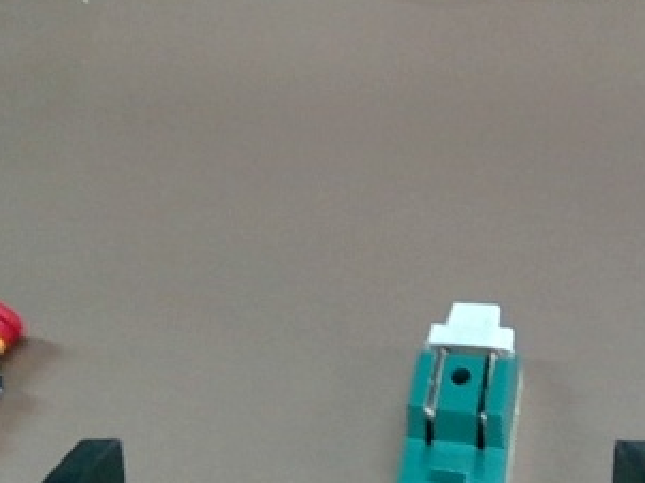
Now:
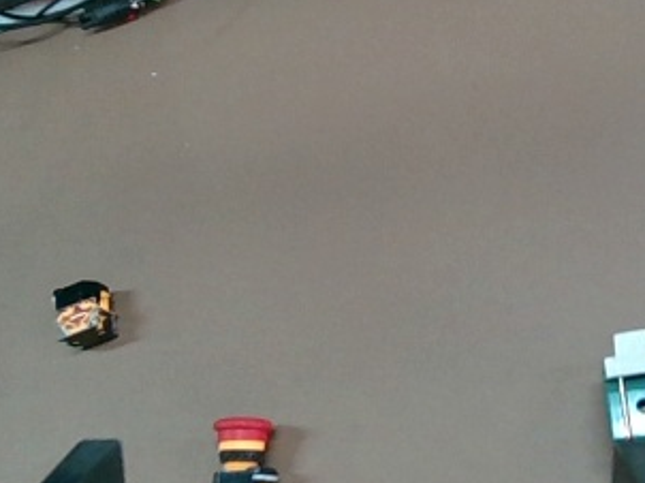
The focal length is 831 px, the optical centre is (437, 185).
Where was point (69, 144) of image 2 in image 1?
out of view
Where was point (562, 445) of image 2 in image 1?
[353, 432]
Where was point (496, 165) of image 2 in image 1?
[392, 142]
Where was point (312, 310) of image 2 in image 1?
[132, 232]
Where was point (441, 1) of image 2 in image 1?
out of view
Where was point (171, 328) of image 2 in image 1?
out of view
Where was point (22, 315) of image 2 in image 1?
out of view
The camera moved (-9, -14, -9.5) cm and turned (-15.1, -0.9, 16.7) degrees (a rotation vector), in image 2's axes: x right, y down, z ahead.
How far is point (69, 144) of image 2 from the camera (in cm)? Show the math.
Match in image 1: out of view, so can't triangulate
Depth by eye ~ 73.1 cm
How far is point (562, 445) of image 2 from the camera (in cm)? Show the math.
Match in image 1: (353, 432)
Lens distortion: small
With the camera's turn undone = (353, 432) rotated by (15.1, 0.9, -16.7) degrees = (410, 220)
Shift in y = 220 - 445 = -225 px
Pixels from centre = 220 - 185 = 35 px
Depth = (focal length * move down - pixels from centre * move ahead) / shift = (831 * (-14) - 35 * (-9.5)) / (-225) = (-11634 - (-332.5)) / (-225) = -11301.5 / (-225) = 50.2 cm
